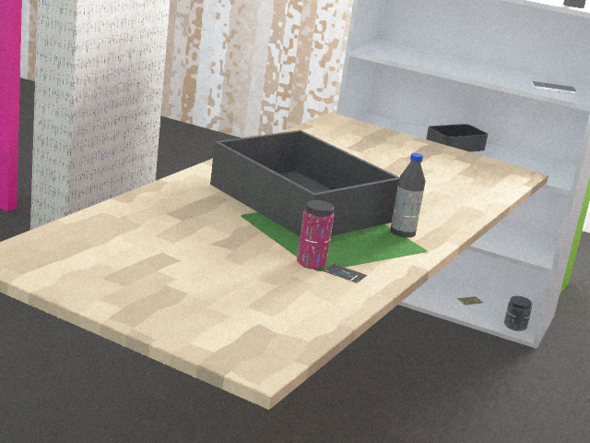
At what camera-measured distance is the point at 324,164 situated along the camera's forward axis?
9.211ft

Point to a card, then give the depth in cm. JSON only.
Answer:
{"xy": [345, 273], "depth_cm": 231.8}

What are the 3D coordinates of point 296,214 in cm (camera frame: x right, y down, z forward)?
(0.3, -1.7, 247.7)

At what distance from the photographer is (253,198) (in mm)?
2597

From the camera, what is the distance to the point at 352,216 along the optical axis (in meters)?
2.533

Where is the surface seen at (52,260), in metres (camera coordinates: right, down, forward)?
(-0.519, 0.084, 2.191)

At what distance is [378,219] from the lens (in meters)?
2.603

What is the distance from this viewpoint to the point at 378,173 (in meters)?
2.653

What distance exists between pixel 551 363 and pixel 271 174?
151.9 centimetres

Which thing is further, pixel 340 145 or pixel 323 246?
pixel 340 145

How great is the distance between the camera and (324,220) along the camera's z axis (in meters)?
2.269

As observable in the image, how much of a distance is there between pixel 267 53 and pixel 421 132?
159.1 cm

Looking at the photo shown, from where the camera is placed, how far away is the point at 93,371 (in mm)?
3125

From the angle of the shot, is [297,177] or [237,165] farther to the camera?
[297,177]

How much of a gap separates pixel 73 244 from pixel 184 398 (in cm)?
92.2

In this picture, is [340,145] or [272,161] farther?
[340,145]

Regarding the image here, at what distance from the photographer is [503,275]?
392.7cm

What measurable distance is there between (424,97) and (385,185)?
53.37 inches
